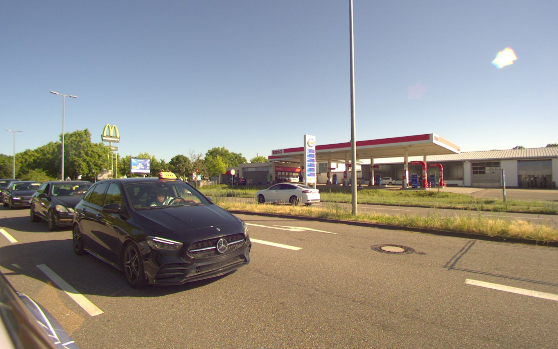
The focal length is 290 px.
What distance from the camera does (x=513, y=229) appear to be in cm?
672

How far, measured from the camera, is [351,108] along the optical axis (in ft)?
32.1

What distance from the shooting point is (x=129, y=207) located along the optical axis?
14.5ft

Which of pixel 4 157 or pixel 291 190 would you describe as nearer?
pixel 291 190

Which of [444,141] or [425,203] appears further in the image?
[444,141]

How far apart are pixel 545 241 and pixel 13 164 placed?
2864 inches

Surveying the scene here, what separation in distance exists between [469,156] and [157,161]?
211ft

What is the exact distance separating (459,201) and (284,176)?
1504 inches

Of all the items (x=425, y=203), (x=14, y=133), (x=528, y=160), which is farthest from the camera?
(x=14, y=133)

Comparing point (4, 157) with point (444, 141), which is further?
point (4, 157)

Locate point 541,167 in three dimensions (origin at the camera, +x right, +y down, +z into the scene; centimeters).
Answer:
(3915, -84, 4258)

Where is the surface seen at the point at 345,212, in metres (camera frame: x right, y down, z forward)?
(2.46, 1.32, 10.10)

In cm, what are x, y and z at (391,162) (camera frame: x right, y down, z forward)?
(2316, -214, 5765)

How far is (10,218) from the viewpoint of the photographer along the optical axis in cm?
1196

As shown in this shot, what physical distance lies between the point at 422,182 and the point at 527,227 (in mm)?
38773

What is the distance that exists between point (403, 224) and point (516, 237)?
8.16 feet

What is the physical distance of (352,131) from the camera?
983cm

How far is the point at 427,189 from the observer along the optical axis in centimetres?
3388

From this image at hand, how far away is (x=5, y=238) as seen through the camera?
771cm

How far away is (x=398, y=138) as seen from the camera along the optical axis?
108 ft

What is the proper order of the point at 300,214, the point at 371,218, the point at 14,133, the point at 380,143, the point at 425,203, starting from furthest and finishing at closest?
the point at 14,133 → the point at 380,143 → the point at 425,203 → the point at 300,214 → the point at 371,218

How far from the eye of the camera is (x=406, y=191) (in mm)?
30148

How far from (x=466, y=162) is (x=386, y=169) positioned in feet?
43.3
